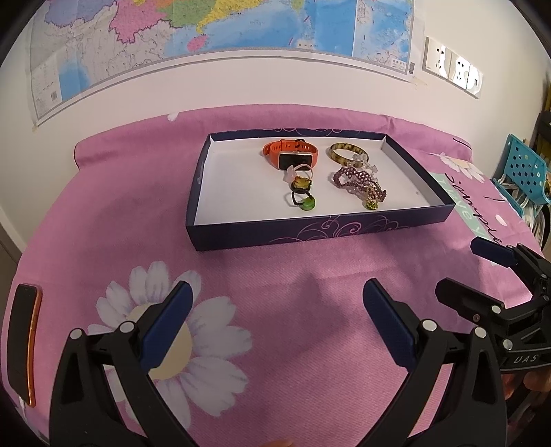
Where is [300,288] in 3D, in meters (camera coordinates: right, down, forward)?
(0.018, 0.051, 0.157)

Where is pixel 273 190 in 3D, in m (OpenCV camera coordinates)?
(-0.004, -0.035, 0.235)

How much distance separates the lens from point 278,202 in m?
0.221

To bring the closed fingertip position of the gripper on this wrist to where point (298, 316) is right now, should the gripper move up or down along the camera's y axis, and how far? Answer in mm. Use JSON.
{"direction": "down", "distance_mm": 33}

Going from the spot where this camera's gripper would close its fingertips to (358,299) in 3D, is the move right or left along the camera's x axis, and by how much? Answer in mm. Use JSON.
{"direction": "right", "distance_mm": 64}

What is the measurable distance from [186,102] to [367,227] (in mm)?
368

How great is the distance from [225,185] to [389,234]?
0.190 m

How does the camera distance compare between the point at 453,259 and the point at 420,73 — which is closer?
the point at 453,259

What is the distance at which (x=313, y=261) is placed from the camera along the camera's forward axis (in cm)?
17.5

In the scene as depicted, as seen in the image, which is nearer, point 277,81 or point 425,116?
point 277,81

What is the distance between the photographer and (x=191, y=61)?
0.881 feet

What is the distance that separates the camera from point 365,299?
0.350 feet

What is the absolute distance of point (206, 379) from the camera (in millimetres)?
104

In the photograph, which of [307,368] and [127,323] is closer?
[127,323]

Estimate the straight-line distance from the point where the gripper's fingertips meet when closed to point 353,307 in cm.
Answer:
6.8

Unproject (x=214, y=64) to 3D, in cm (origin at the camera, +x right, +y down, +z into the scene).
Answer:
(-11.0, -27.6, 28.2)

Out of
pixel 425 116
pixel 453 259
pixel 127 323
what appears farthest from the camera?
pixel 425 116

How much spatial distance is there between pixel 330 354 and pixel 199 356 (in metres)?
0.089

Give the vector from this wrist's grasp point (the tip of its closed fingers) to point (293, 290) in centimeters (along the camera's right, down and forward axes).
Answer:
(1.3, 1.8, 2.5)

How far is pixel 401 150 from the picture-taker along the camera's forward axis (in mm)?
287

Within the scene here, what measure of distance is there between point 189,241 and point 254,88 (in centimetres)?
29.9

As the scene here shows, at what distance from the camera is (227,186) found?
0.238m

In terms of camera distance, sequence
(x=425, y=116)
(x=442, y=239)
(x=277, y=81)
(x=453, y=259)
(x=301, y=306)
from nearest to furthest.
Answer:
(x=301, y=306)
(x=453, y=259)
(x=442, y=239)
(x=277, y=81)
(x=425, y=116)

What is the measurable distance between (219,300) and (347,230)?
12.5cm

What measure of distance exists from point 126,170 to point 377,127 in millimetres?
480

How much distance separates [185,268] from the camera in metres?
0.163

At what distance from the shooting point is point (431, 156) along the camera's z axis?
1.139ft
